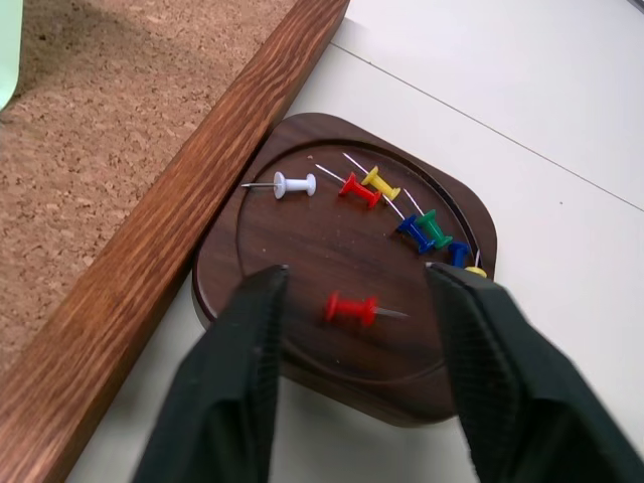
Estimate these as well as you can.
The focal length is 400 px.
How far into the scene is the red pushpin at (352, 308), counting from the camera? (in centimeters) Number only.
11.6

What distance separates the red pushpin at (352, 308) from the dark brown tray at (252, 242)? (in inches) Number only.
1.4

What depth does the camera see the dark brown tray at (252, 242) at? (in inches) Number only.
4.5

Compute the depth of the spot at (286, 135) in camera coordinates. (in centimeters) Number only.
13.7

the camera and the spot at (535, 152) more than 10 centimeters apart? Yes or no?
Yes

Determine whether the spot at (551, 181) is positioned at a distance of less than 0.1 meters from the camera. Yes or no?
No

